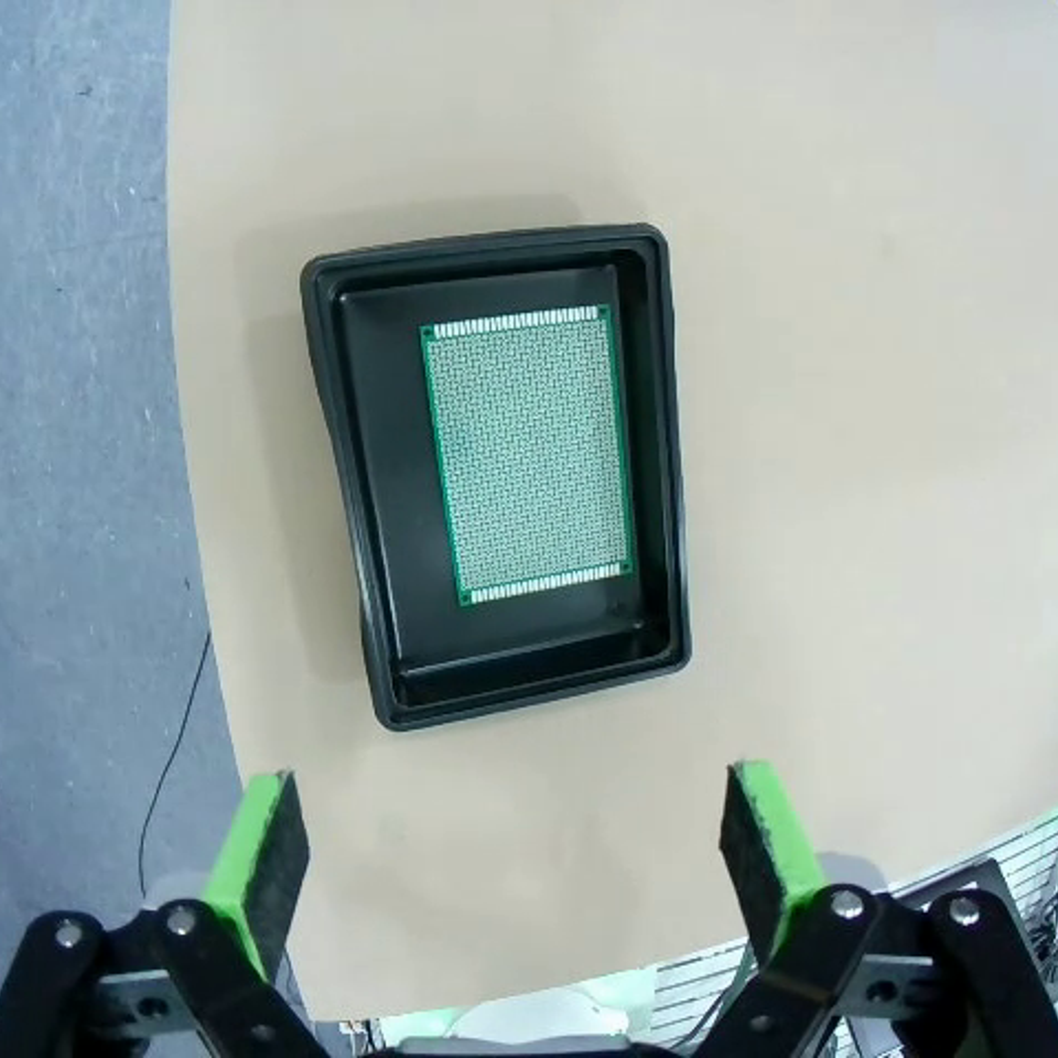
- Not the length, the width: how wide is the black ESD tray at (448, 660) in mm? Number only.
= 131
